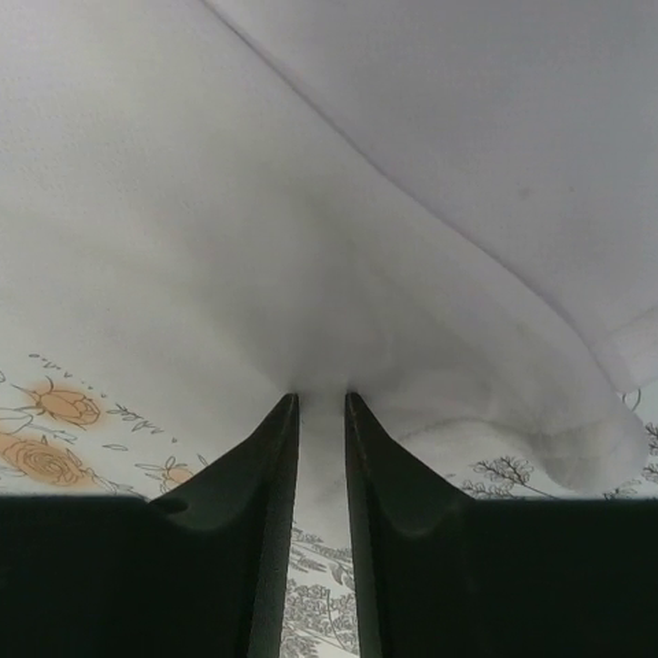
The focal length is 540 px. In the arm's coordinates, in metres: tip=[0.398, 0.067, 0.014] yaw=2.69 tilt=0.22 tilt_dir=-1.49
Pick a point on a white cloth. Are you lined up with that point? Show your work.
White cloth: pixel (499, 226)
Going straight down, the gripper lands at: (321, 396)
Error right in the picture ≈ 0.038 m
Error up in the picture ≈ 0.056 m
Picture right, in the arm's axes = (cos(yaw), sin(yaw)) = (cos(2.69), sin(2.69)) = (-0.900, 0.436)
Picture up, in the arm's axes = (-sin(yaw), cos(yaw)) = (-0.436, -0.900)
Move = error right * picture right + error up * picture up = 0.038 * (-0.900, 0.436) + 0.056 * (-0.436, -0.900) = (-0.059, -0.034) m
New position = tip + move = (0.398, 0.067) + (-0.059, -0.034) = (0.339, 0.033) m
Length of the move = sqrt((-0.059)^2 + (-0.034)^2) = 0.068 m
Lined up (within 0.02 m)? 0.068 >= 0.02, so no
